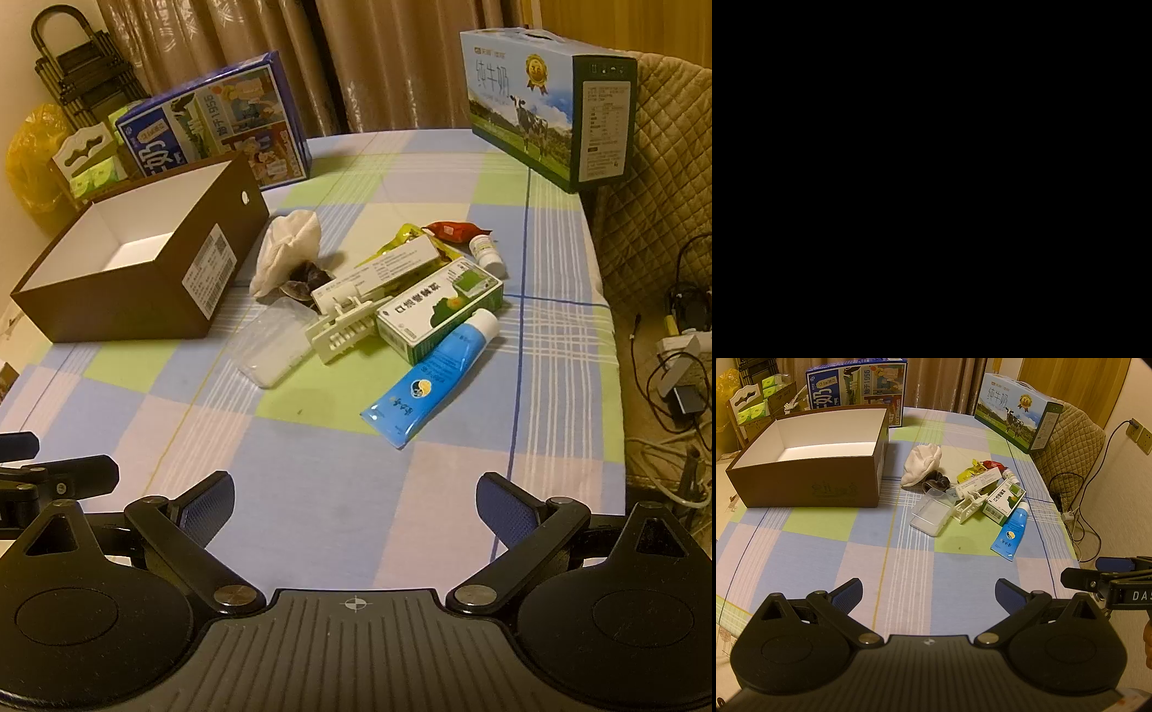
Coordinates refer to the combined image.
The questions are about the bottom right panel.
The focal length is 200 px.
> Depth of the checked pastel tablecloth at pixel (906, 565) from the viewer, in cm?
about 31.0 centimetres
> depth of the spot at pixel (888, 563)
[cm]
about 30.8 centimetres
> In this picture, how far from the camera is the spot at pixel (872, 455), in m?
about 0.281 metres
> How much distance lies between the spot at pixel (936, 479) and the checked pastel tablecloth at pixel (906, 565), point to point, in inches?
about 7.6 inches
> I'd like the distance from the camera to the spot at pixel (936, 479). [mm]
about 408 millimetres
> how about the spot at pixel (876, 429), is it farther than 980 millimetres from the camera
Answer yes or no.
no
